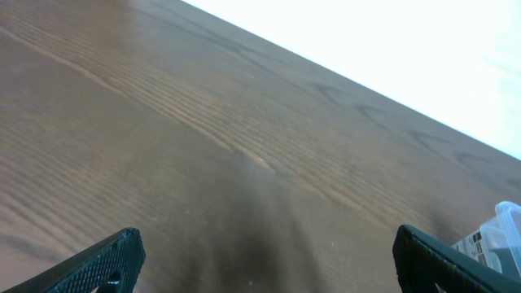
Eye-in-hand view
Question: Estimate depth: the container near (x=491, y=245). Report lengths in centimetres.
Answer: around 24.4 cm

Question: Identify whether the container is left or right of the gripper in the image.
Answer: right

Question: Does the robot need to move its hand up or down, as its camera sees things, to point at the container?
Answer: down

